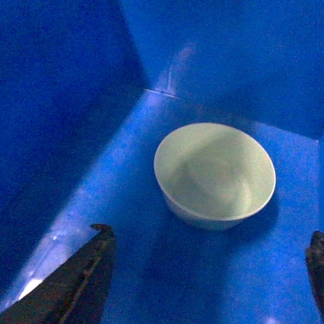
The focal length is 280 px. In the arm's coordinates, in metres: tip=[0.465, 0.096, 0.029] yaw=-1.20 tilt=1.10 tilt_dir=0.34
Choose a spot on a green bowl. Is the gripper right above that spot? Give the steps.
Green bowl: at (215, 175)
Going straight down, the gripper lands at: (184, 302)
Error right in the image ≈ 0.035 m
Error up in the image ≈ 0.136 m
Image right, in the arm's axes = (cos(yaw), sin(yaw)) = (cos(-1.20), sin(-1.20)) = (0.362, -0.932)
Image up, in the arm's axes = (-sin(yaw), cos(yaw)) = (0.932, 0.362)
Move = error right × image right + error up × image up = 0.035 × (0.362, -0.932) + 0.136 × (0.932, 0.362) = (0.139, 0.017) m
Goal = tip + move = (0.465, 0.096) + (0.139, 0.017) = (0.604, 0.113) m
Length of the move = √(0.139² + 0.017²) = 0.140 m
Lined up (within 0.02 m)? 0.140 ≥ 0.02, so no
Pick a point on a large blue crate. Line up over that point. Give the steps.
Large blue crate: at (40, 105)
Going straight down, the gripper lands at: (184, 302)
Error right in the image ≈ -0.147 m
Error up in the image ≈ 0.166 m
Image right, in the arm's axes = (cos(yaw), sin(yaw)) = (cos(-1.20), sin(-1.20)) = (0.362, -0.932)
Image up, in the arm's axes = (-sin(yaw), cos(yaw)) = (0.932, 0.362)
Move = error right × image right + error up × image up = -0.147 × (0.362, -0.932) + 0.166 × (0.932, 0.362) = (0.101, 0.197) m
Goal = tip + move = (0.465, 0.096) + (0.101, 0.197) = (0.566, 0.293) m
Length of the move = √(0.101² + 0.197²) = 0.221 m
Lined up before moving (within 0.02 m)? 0.221 ≥ 0.02, so no
